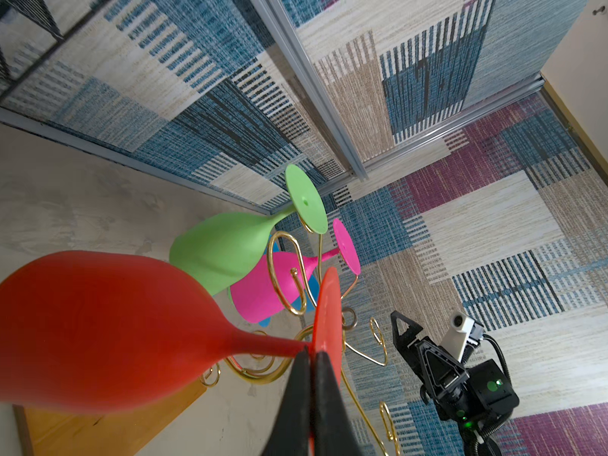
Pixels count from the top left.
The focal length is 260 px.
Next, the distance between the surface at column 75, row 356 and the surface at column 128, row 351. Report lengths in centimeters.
2.0cm

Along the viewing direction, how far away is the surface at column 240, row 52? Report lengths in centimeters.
41.6cm

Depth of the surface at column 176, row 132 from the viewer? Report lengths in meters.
0.529m

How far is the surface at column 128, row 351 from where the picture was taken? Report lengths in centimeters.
11.9cm

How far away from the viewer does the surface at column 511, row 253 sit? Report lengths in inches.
27.7in

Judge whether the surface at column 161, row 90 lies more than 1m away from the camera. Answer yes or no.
no

